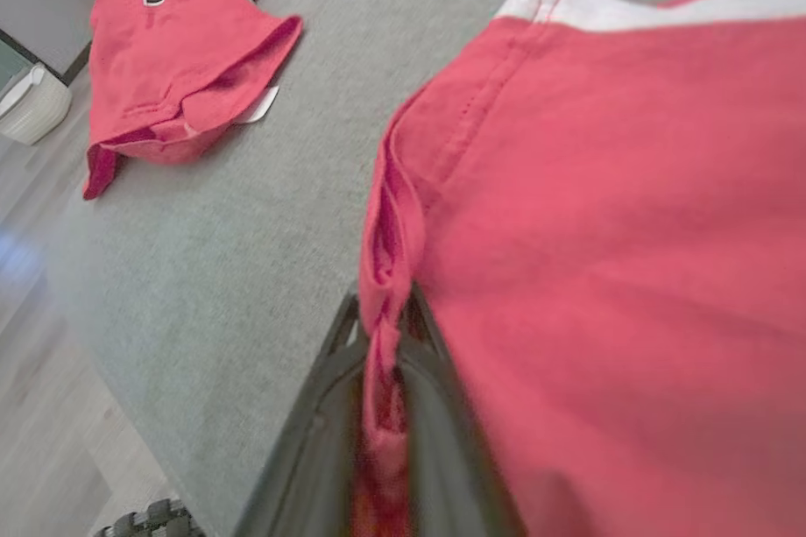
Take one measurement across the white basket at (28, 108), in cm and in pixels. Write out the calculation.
Real size ~ 30.5 cm
Opposite edges: (4, 134), (56, 78)
Apparent size = sqrt((56 - 4)**2 + (134 - 78)**2) = 76 px
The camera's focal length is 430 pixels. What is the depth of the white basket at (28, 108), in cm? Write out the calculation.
Depth = focal length * real size / apparent size = 430 * 30.5 / 76 = 172.6 cm
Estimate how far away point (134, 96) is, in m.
0.308
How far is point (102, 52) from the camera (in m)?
0.361
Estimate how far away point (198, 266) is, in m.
0.241
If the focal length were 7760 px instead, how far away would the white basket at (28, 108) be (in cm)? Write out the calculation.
Depth = focal length * real size / apparent size = 7760 * 30.5 / 76 = 3114.2 cm
